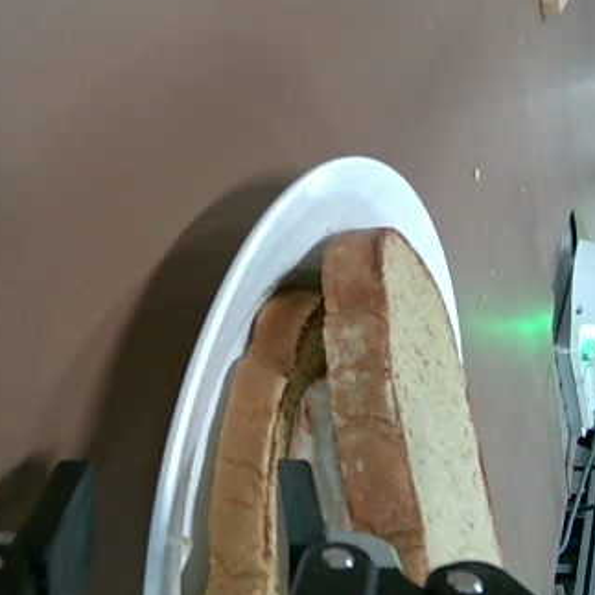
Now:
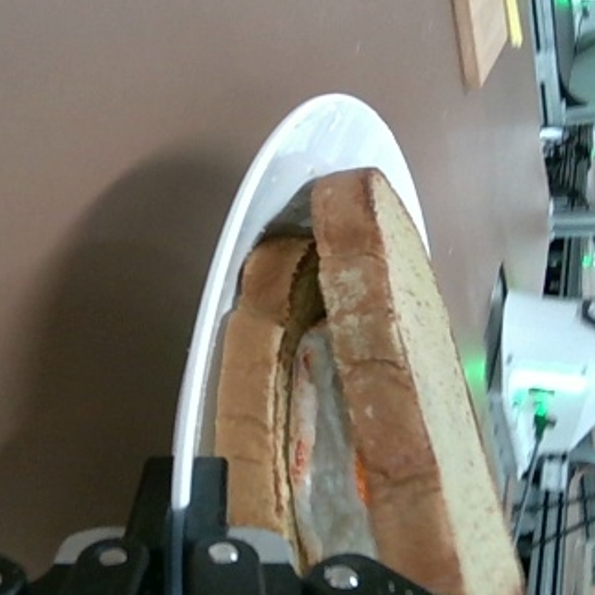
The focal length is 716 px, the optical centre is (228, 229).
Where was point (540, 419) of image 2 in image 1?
out of view
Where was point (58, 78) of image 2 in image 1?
out of view
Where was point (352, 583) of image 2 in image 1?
on the gripper
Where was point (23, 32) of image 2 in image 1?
out of view
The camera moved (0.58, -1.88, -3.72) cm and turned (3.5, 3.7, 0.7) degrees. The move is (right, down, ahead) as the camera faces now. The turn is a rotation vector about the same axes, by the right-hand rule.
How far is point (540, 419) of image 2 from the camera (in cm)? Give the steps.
Same point in image 1: out of view, so can't triangulate
Depth by eye ≈ 81.2 cm
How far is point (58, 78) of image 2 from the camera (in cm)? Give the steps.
Same point in image 1: out of view, so can't triangulate
Depth by eye ≈ 21.3 cm
